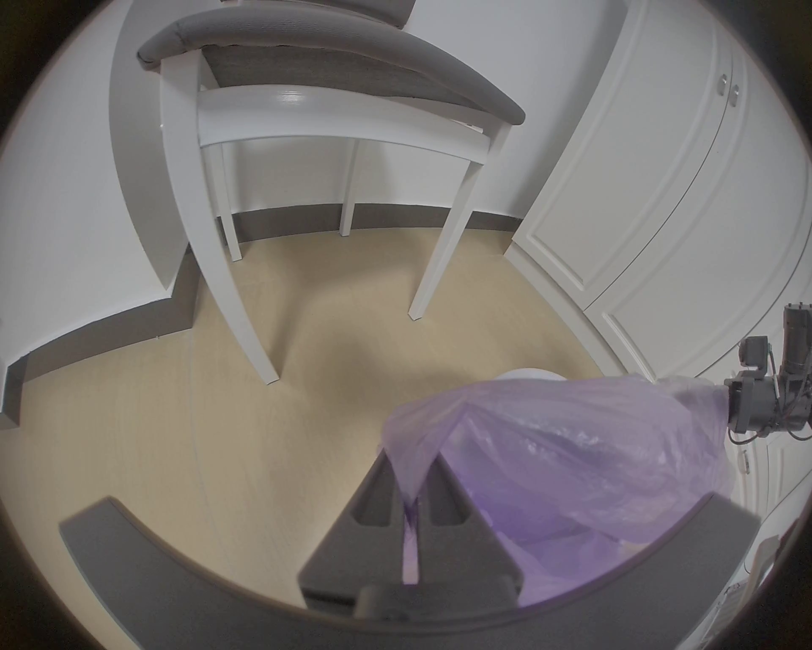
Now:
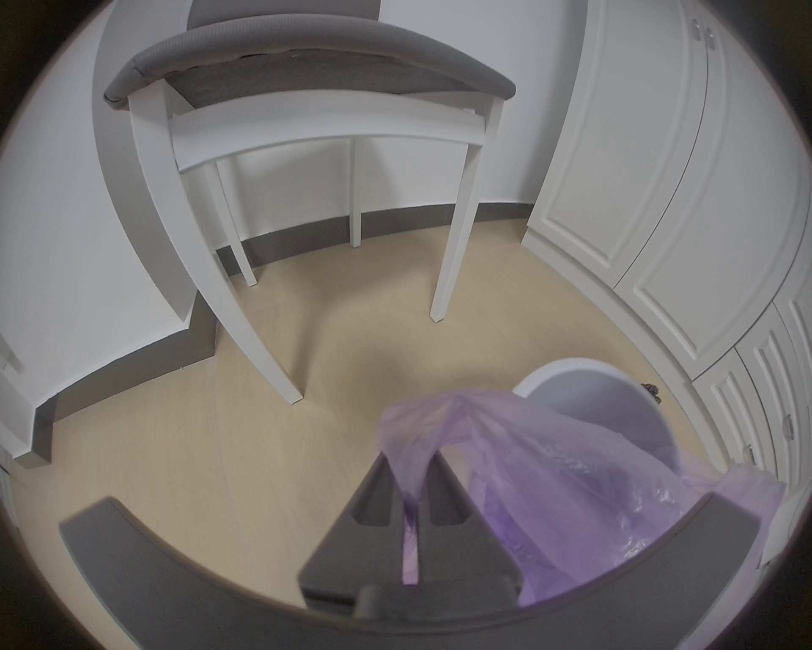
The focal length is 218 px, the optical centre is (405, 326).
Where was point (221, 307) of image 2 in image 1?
[217, 282]
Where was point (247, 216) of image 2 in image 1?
[241, 190]
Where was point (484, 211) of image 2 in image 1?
[475, 219]
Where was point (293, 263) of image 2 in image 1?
[280, 243]
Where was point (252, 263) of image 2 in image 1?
[239, 238]
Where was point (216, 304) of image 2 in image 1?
[212, 278]
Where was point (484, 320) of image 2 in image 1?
[459, 324]
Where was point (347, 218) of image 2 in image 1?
[340, 207]
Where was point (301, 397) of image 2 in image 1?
[277, 378]
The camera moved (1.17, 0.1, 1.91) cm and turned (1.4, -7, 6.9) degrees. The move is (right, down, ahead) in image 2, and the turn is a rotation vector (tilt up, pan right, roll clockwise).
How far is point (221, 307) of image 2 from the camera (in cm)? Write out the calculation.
Same point in image 1: (217, 282)
Lens distortion: too large to triangulate
Depth ~ 16.4 cm
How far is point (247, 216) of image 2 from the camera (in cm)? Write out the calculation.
Same point in image 1: (241, 190)
Lens distortion: too large to triangulate
Depth ~ 45.6 cm
